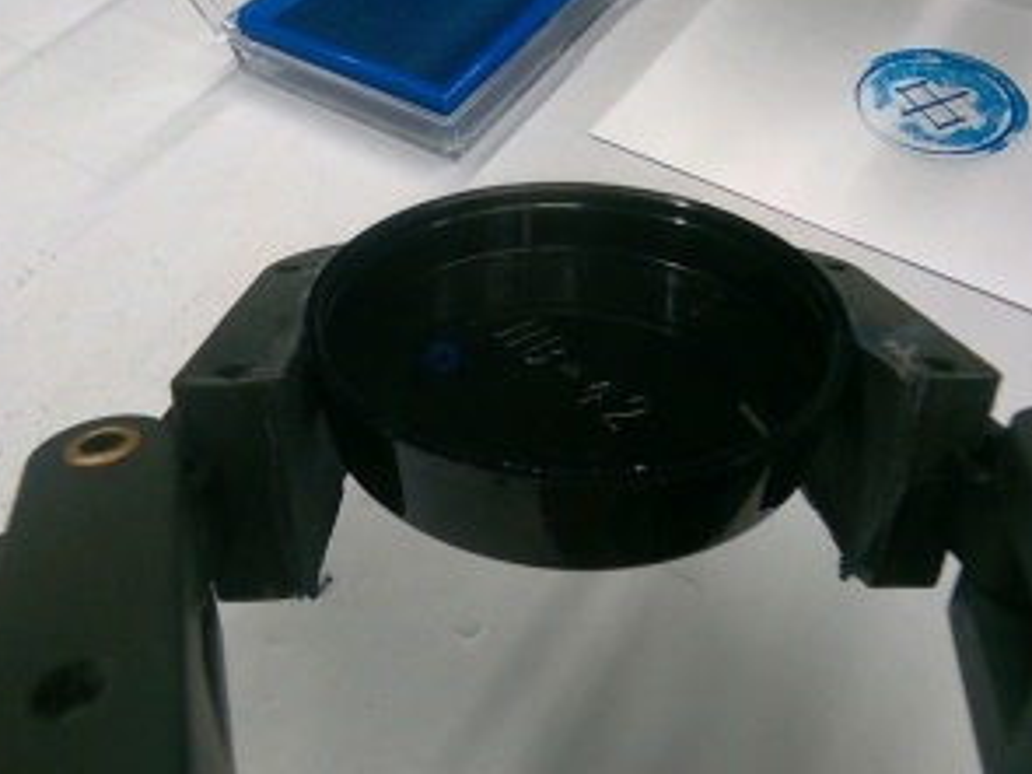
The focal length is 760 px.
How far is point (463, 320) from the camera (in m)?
0.091
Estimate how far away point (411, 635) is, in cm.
13.8
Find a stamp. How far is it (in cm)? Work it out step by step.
Position in the image: (942, 103)
Edge pixels: (858, 103), (1026, 103)
Apparent size = 1026 - 858 = 168 px
True size ~ 4.2 cm
Depth = focal length * true size / apparent size = 760 * 4.2 / 168 = 19.0 cm
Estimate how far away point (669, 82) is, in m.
0.215
